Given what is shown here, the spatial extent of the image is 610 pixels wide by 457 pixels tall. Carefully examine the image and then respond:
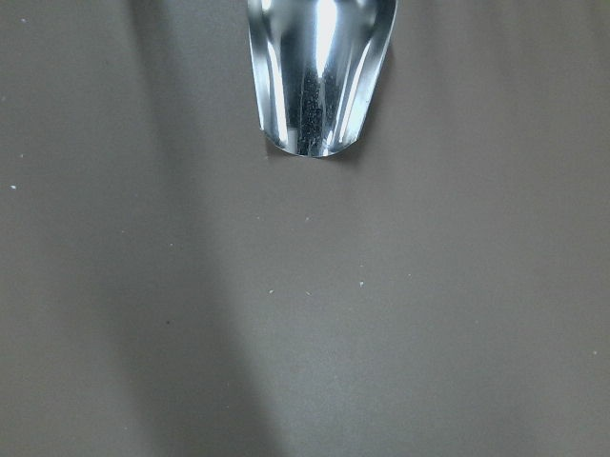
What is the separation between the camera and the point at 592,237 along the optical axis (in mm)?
332

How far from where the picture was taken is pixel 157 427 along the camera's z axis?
0.330 metres

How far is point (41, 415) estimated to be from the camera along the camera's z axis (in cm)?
32.7

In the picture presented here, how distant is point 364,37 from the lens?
293mm

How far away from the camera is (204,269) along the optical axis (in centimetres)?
32.5

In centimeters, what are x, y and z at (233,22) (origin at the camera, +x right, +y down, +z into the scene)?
(-5.2, -14.7, 31.6)

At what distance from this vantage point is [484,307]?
33.3 cm

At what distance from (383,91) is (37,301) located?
296mm

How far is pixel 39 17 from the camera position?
312 mm

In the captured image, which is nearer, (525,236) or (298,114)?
(298,114)

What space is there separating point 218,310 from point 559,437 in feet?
0.922

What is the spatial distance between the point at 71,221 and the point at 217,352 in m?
0.144

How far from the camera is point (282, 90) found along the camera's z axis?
0.299m

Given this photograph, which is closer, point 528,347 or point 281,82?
point 281,82

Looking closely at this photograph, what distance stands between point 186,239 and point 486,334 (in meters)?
0.236

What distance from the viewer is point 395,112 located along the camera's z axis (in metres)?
0.323

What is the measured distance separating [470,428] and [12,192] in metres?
0.383

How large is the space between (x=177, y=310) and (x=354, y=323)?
0.431ft

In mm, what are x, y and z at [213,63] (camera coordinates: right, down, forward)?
(-67, -118, 317)

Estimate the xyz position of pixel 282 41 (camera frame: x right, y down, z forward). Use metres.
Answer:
(-0.016, -0.123, 0.291)
